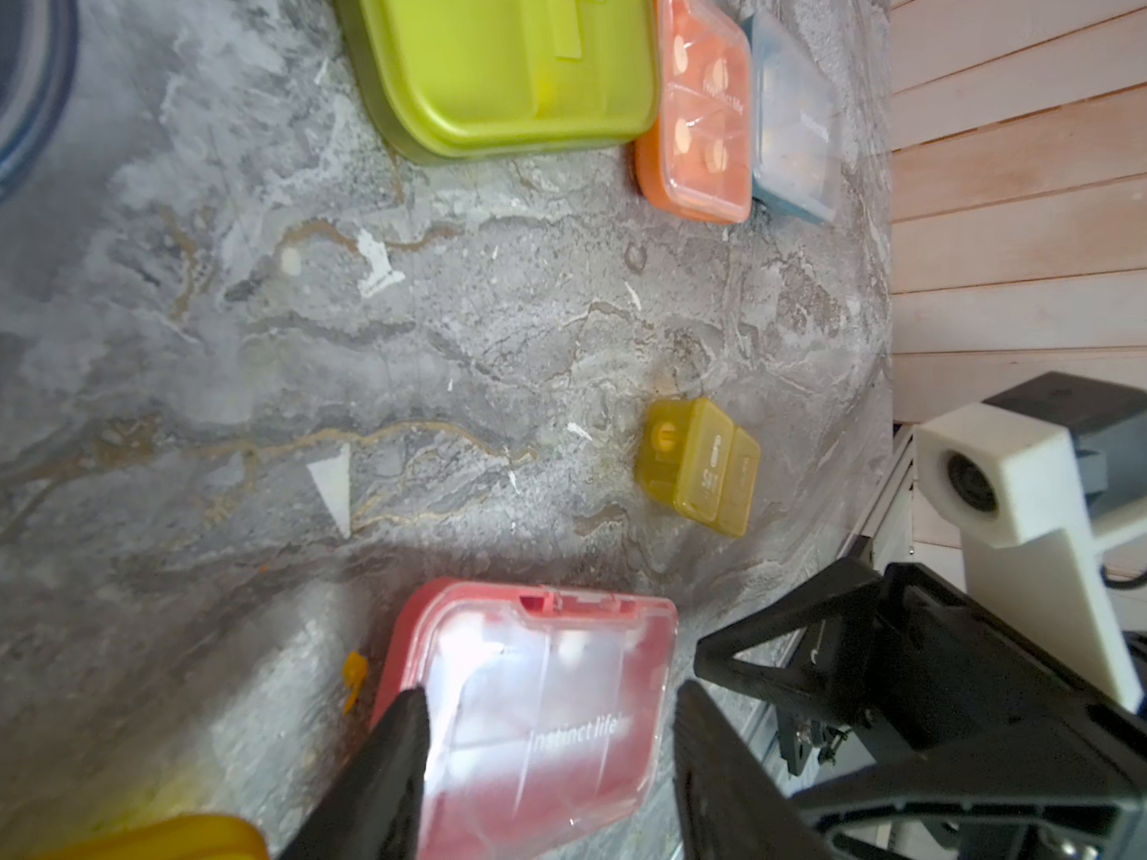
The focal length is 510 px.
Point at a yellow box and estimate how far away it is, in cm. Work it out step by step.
Pixel: (696, 471)
Endpoints: (686, 516), (712, 402)
Span in the image = √((712 - 686)² + (516 - 402)²) = 117 px
Real span ≈ 4.1 cm
Depth = focal length · real span / span in the image = 510 · 4.1 / 117 = 17.9 cm
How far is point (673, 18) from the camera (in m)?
0.168
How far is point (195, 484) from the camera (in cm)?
9.6
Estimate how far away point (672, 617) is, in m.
0.182
